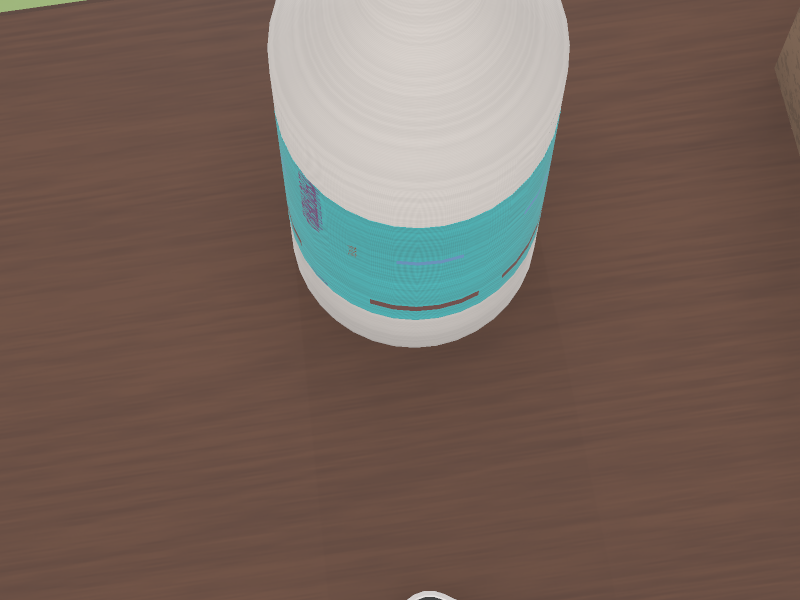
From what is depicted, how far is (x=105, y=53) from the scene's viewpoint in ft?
3.095

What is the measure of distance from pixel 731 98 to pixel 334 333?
5.75 inches

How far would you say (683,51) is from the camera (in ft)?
3.097

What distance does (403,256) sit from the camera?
2.648ft

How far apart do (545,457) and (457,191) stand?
0.616 ft

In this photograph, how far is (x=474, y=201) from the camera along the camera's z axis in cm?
76.1

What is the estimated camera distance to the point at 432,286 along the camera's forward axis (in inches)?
33.17

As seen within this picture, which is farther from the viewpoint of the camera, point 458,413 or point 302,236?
point 458,413

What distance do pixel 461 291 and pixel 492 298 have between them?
1.43 inches

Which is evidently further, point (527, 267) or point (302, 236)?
point (527, 267)

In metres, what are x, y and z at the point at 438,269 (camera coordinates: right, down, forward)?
(0.011, -0.008, 0.823)

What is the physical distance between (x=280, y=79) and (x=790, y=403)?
24.7cm

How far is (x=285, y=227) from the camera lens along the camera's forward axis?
0.931 metres

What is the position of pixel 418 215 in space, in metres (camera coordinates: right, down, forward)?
(0.005, -0.022, 0.763)

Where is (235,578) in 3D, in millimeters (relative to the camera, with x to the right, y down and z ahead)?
(-50, 85, 906)

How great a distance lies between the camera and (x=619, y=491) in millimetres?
912

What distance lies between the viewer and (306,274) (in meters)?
0.909

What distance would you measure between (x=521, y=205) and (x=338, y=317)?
0.130m

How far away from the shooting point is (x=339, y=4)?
0.707 m

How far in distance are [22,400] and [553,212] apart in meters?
0.175
